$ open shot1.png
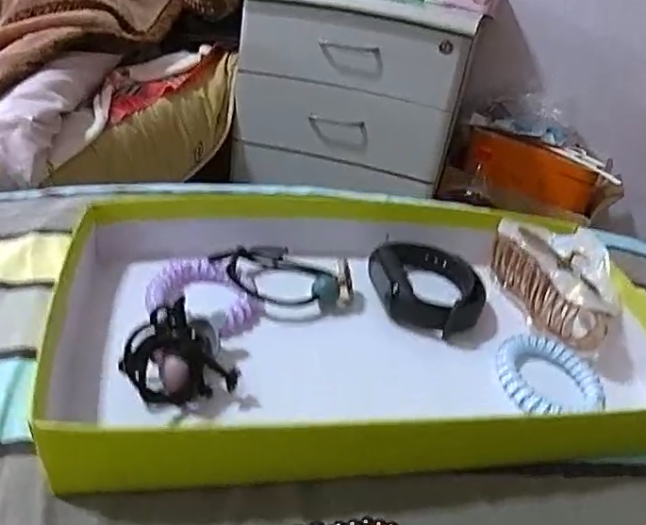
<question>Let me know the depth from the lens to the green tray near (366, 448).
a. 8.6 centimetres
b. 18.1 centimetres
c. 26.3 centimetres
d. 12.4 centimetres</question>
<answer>b. 18.1 centimetres</answer>
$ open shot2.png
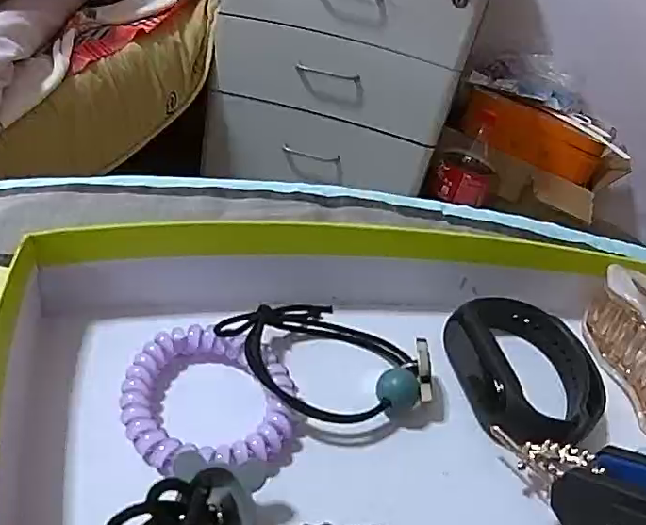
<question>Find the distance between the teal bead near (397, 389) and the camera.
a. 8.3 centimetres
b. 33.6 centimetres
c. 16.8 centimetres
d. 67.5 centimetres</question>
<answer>c. 16.8 centimetres</answer>
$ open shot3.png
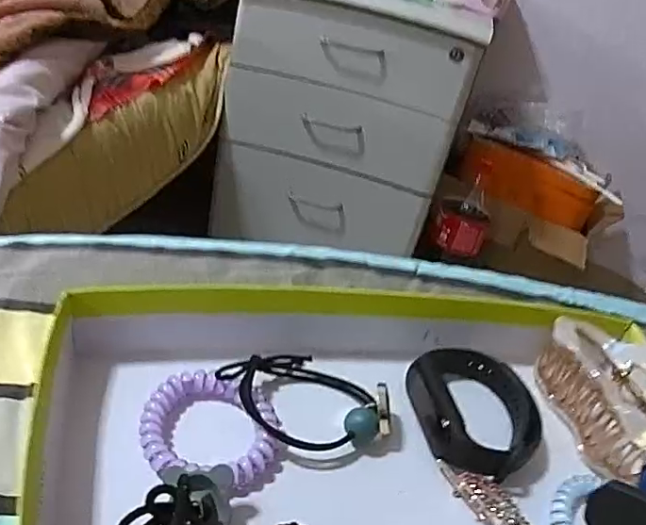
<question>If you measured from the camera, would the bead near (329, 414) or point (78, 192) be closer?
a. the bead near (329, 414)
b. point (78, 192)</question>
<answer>a. the bead near (329, 414)</answer>
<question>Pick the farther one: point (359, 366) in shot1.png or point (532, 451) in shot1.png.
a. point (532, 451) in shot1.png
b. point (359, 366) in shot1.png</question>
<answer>b. point (359, 366) in shot1.png</answer>
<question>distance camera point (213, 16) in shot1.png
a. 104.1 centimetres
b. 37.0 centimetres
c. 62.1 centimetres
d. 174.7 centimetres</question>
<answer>a. 104.1 centimetres</answer>
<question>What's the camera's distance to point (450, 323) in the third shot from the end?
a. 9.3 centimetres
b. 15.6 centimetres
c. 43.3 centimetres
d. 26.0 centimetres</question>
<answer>d. 26.0 centimetres</answer>
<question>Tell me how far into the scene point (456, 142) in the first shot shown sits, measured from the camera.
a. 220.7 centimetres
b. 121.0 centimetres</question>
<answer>b. 121.0 centimetres</answer>
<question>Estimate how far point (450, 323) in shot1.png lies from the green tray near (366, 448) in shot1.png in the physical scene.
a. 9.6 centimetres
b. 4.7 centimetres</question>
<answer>a. 9.6 centimetres</answer>
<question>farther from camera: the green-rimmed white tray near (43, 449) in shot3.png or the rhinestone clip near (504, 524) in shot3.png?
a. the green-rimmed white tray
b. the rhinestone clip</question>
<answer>b. the rhinestone clip</answer>
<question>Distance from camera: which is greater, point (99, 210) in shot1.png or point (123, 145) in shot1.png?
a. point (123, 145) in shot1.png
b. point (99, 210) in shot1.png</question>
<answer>a. point (123, 145) in shot1.png</answer>
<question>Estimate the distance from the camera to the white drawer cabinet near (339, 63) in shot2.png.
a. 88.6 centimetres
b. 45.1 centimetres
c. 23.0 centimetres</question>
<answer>a. 88.6 centimetres</answer>
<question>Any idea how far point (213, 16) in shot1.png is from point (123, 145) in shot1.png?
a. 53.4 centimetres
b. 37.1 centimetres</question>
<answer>b. 37.1 centimetres</answer>
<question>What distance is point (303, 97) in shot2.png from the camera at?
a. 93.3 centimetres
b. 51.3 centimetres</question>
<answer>a. 93.3 centimetres</answer>
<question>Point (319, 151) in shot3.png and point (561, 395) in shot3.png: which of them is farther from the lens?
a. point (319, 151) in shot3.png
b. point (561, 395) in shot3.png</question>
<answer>a. point (319, 151) in shot3.png</answer>
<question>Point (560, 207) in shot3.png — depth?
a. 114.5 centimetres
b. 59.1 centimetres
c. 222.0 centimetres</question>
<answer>a. 114.5 centimetres</answer>
